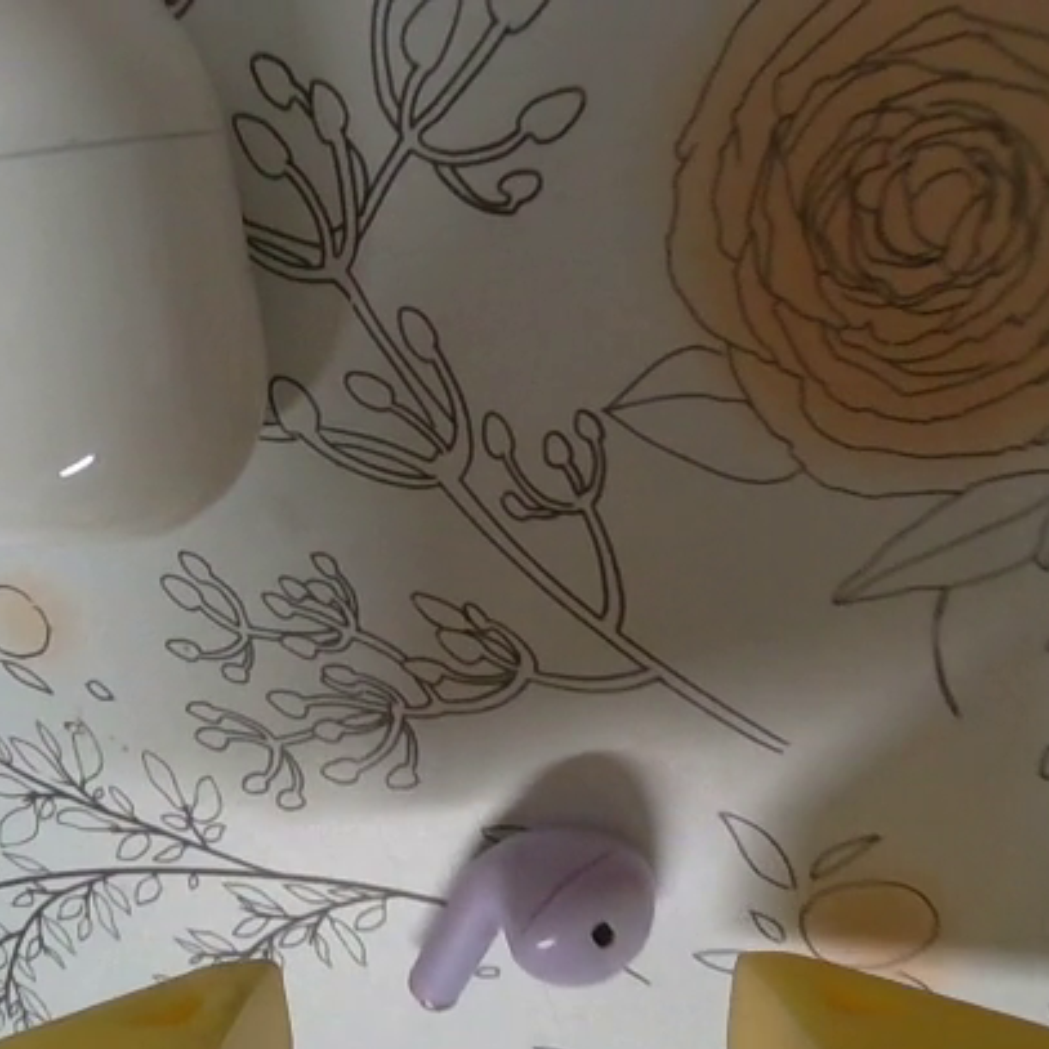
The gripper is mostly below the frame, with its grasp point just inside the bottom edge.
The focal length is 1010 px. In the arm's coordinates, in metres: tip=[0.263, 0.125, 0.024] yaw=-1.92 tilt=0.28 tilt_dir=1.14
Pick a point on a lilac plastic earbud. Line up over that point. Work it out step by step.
Lilac plastic earbud: pixel (568, 890)
Spot straight below the gripper: (530, 943)
Gap right in the picture ≈ 0.003 m
Gap up in the picture ≈ 0.005 m
Picture right, in the arm's axes = (cos(yaw), sin(yaw)) = (cos(-1.92), sin(-1.92)) = (-0.342, -0.940)
Picture up, in the arm's axes = (-sin(yaw), cos(yaw)) = (0.940, -0.342)
Move = gap right * picture right + gap up * picture up = 0.003 * (-0.342, -0.940) + 0.005 * (0.940, -0.342) = (0.004, -0.005) m
Target = tip + move = (0.263, 0.125) + (0.004, -0.005) = (0.267, 0.120) m
Distance to move = sqrt(0.004^2 + (-0.005)^2) = 0.006 m
Lined up to begin with (within 0.02 m)? 0.006 < 0.02, so yes
